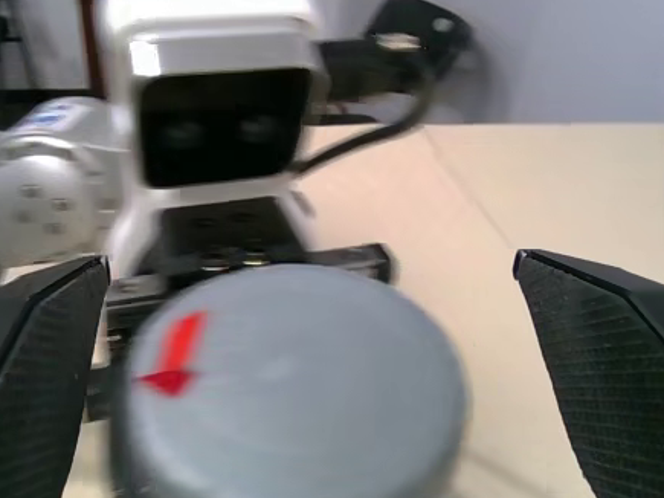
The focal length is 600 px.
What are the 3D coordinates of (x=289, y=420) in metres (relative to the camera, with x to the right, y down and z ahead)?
(-0.006, 0.023, 0.081)

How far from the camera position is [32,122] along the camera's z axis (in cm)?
22.3

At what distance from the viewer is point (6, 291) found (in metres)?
0.076

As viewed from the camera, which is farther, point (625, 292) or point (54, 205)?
point (54, 205)

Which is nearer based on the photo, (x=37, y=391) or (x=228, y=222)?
(x=37, y=391)

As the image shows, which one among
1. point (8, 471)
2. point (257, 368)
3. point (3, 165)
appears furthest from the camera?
point (3, 165)

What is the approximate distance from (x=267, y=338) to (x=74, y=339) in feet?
0.089

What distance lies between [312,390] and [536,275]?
0.136ft

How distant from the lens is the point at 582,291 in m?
0.088

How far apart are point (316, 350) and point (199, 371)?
0.69 inches

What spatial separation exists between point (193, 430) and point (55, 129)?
0.174 meters

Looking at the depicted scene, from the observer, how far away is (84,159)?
21.8 cm

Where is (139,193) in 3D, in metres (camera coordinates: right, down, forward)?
(-0.053, -0.015, 0.161)

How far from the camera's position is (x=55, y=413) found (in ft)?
0.242

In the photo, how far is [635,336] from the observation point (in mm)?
77

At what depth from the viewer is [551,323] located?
9.6cm

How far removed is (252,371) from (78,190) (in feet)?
0.534

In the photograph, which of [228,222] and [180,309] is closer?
[180,309]

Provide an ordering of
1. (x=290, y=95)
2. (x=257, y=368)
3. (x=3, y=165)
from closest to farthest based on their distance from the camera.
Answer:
(x=257, y=368), (x=290, y=95), (x=3, y=165)

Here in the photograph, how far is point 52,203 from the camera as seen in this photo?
0.218 m

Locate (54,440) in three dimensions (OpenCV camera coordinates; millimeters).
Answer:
(-35, 24, 73)

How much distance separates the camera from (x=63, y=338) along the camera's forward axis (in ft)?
0.255
